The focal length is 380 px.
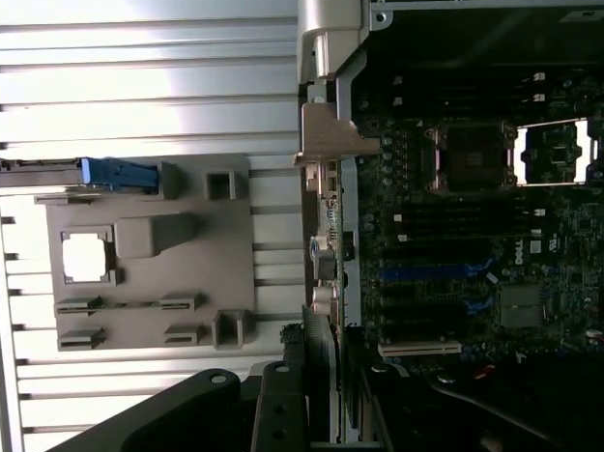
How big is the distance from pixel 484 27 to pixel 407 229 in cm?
18.7

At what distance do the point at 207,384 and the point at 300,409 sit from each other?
0.086 feet

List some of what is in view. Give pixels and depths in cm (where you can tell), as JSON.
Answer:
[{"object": "gpu", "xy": [327, 255]}, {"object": "motherboard", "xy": [457, 236], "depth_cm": 39.7}]

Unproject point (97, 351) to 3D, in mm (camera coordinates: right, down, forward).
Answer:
(-230, 141, 423)

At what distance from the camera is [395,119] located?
0.389m

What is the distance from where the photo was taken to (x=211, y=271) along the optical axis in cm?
41.2

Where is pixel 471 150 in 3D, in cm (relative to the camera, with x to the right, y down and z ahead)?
(17.5, -7.8, 39.3)

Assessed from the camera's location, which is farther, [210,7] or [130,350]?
[130,350]

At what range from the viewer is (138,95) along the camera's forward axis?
403 mm

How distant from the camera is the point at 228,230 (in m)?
0.410

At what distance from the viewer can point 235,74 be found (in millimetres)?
402

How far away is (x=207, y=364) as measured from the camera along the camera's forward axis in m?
0.425

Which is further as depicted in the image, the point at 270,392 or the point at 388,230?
the point at 388,230

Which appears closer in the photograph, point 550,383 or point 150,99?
point 550,383

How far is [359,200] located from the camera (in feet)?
1.297

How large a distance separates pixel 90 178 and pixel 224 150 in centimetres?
17.8

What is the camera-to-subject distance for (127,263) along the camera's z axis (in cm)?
40.9

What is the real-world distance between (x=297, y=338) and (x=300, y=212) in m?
0.282
